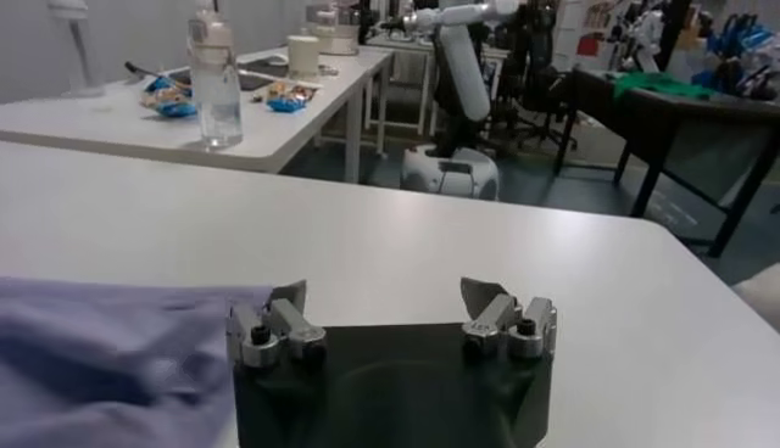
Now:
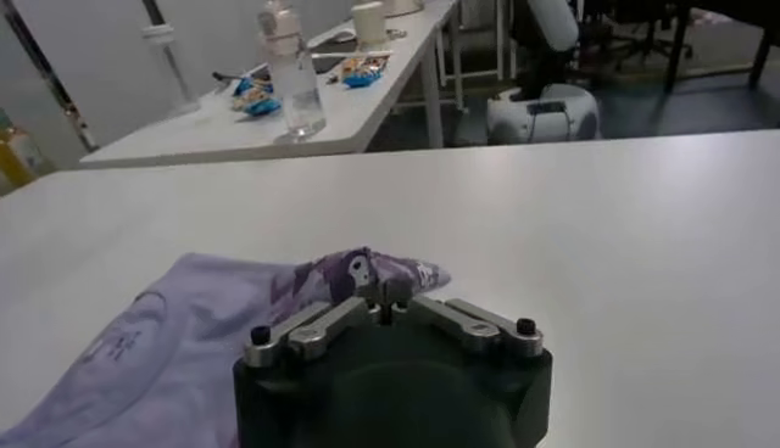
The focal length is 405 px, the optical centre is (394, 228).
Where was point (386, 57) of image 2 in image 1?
[315, 90]
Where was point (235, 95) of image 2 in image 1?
[148, 91]
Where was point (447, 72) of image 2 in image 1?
[372, 117]
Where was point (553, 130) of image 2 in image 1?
[459, 189]
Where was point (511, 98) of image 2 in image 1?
[426, 152]
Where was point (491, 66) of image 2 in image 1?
[413, 120]
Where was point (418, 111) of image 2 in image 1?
[338, 147]
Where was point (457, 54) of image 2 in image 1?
[384, 102]
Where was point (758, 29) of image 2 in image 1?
[623, 139]
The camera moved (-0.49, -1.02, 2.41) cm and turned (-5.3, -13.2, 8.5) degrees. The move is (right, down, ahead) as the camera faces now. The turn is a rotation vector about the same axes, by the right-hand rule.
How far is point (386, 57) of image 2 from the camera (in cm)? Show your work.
Match in image 1: (315, 90)
Lens distortion: small
Corrected for the turn = (315, 90) rotated by (5.3, 13.2, -8.5) degrees = (385, 57)
Disparity in x = 385 - 386 = -1 px, too small to triangulate
Estimated depth ≈ 109.2 cm
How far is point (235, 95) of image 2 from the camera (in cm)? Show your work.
Match in image 1: (148, 91)
Lens distortion: small
Corrected for the turn = (148, 91) rotated by (5.3, 13.2, -8.5) degrees = (238, 94)
Disparity in x = 238 - 235 = 3 px, too small to triangulate
Estimated depth ≈ 100.0 cm
